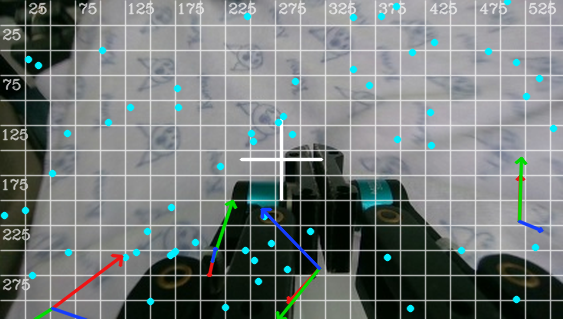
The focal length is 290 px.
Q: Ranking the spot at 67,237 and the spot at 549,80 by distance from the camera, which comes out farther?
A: spot at 549,80
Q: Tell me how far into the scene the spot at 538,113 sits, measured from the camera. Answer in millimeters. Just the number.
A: 163
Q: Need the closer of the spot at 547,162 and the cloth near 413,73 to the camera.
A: spot at 547,162
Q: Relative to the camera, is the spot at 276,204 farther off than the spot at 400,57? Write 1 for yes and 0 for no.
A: 0
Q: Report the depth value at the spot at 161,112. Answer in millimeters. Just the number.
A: 171
